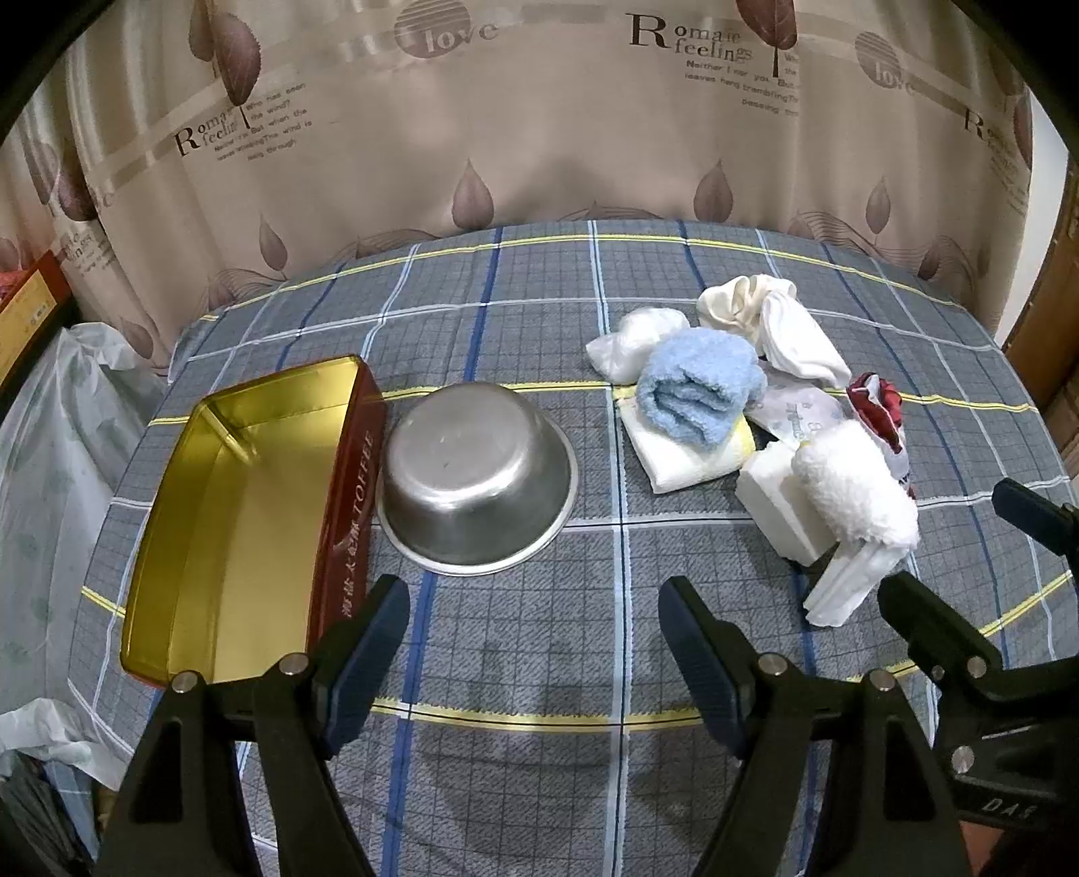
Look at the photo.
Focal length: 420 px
depth reading for the white sponge block at x=769, y=491 (centimeters): 19.8
gripper opening for the steel bowl at x=477, y=482 (centimeters): 10.7
distance camera to the white fluffy cloth at x=796, y=345 (centimeters): 23.1
the blue fluffy towel at x=698, y=378 distance from lens (centimeters): 19.5
